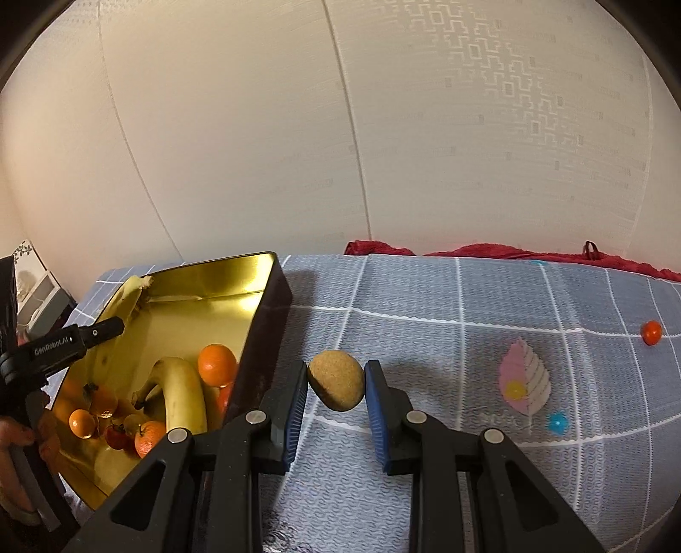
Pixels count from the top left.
Were the two exactly the same model, which would appear bigger in this gripper's view, the brown kiwi at x=336, y=385 or the orange at x=217, y=364?
=> The brown kiwi
Which of the image's two halves, right or left, should you print if you want the orange at x=217, y=364 out of the print?
=> Right
Suppose something hits the orange at x=217, y=364 on the side opposite the brown kiwi at x=336, y=385. Does the orange at x=217, y=364 move left or right in the image?
=> Right
Making a collage where they overlap and the real depth order is kept, which of the orange at x=217, y=364 or the brown kiwi at x=336, y=385 goes in front?
=> The brown kiwi
If the two vertical halves of the frame changed places, would the part of the grey checked cloth at x=468, y=298 be found to the right of the centre line?
=> No
